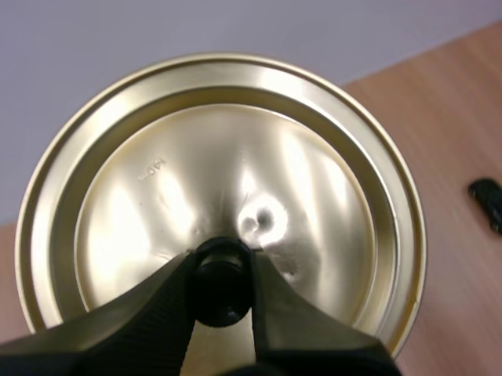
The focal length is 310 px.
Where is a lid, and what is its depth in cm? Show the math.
Location: (202, 148)
Edges: (29, 185), (421, 211)
Size in the image = sqrt((421 - 29)^2 + (211 - 185)^2) = 393 px
Real size ≈ 19.0 cm
Depth = focal length * real size / size in the image = 310 * 19.0 / 393 = 15.0 cm
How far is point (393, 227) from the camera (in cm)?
15.4
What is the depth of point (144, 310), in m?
0.075
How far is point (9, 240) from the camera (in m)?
0.354
